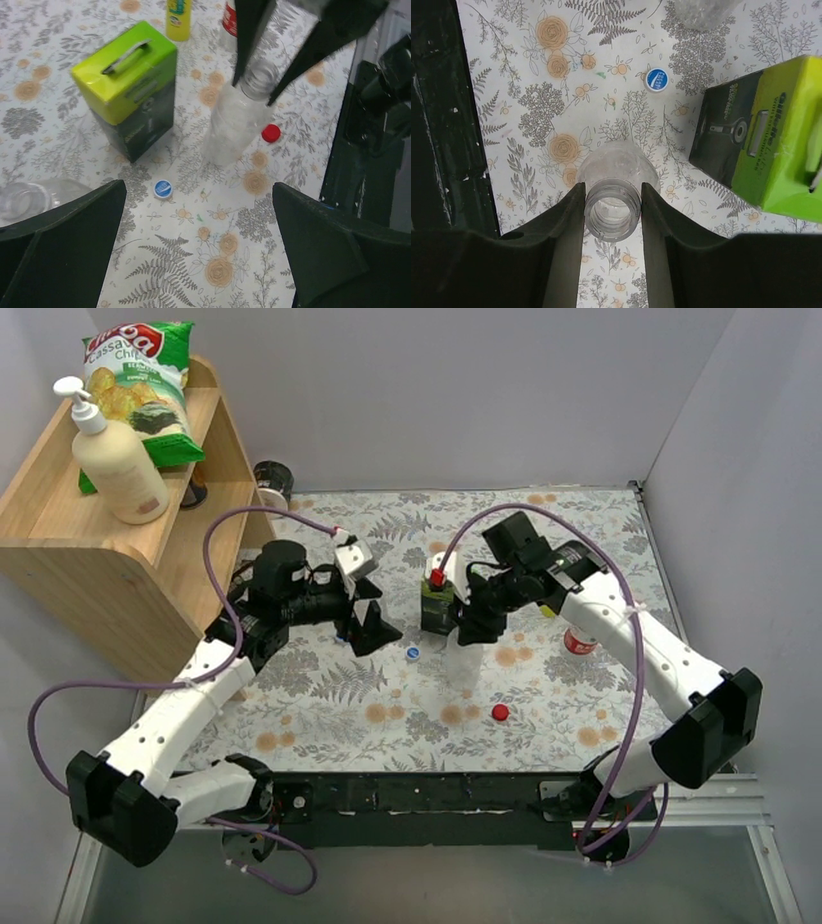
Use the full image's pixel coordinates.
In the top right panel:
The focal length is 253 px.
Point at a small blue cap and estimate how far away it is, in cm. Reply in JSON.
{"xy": [656, 78], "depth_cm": 30.7}
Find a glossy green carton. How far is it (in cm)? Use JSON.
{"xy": [761, 147], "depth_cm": 17.2}
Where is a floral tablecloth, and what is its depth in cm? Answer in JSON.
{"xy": [533, 95], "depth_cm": 32.7}
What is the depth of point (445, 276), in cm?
3.2
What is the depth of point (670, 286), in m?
0.07
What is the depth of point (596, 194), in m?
0.13
